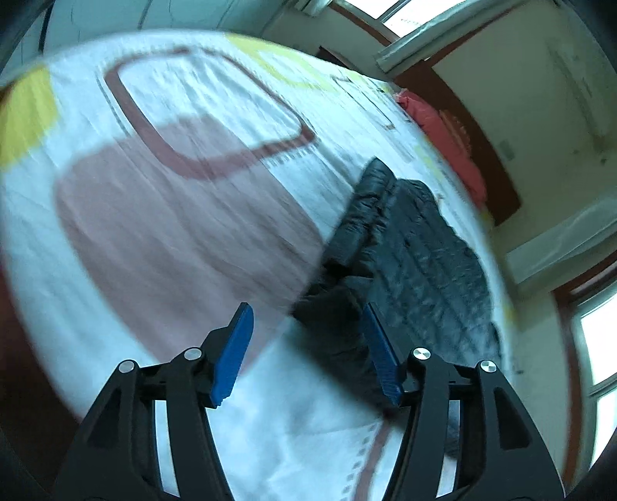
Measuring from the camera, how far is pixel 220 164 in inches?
7.32

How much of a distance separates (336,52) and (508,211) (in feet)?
6.39

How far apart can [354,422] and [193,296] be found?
0.16 meters

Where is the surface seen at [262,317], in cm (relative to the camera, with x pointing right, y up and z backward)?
(-3.2, -4.5, -15.7)

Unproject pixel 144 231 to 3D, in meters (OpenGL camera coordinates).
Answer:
(-0.106, 0.013, -0.126)

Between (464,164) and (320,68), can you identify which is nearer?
(320,68)

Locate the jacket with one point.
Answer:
(417, 247)

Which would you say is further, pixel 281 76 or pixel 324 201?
pixel 281 76

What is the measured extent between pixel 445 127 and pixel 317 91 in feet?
3.97

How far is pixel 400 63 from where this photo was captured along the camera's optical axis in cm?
127.0

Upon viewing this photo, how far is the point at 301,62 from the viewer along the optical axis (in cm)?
46.2

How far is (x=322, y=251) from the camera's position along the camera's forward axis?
21.8cm

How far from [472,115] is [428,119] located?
0.65 metres

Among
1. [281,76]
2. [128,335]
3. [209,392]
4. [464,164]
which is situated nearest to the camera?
[209,392]

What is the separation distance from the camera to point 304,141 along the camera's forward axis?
0.28m

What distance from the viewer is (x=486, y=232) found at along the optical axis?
1099mm

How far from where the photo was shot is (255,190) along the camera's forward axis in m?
0.20

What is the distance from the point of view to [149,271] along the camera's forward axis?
0.12 meters
